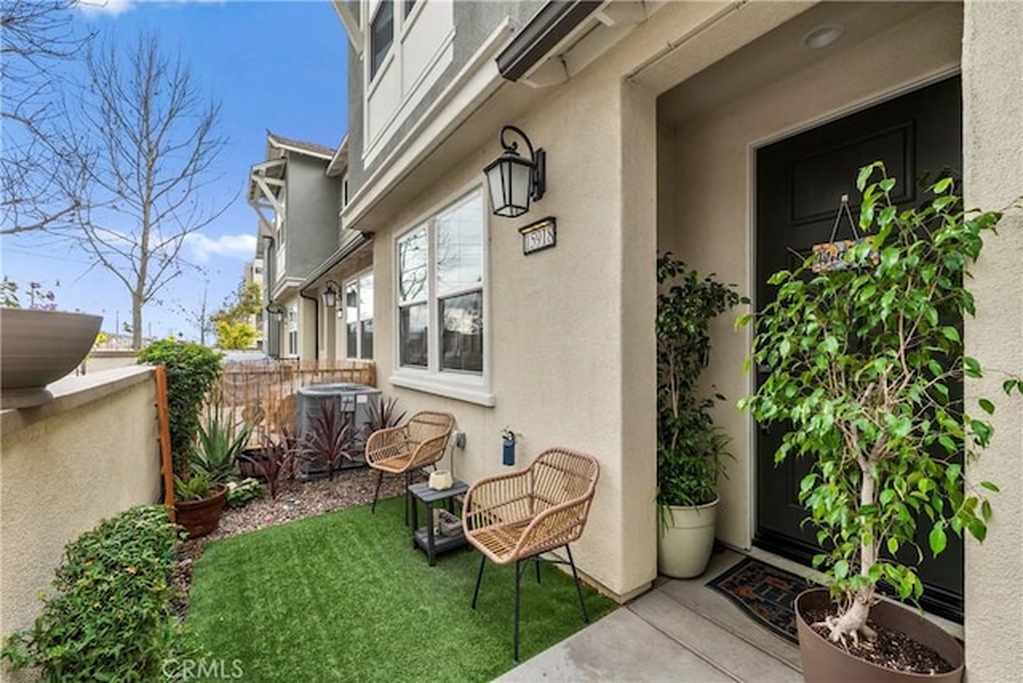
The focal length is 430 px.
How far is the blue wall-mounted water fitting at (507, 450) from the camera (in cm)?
337.9
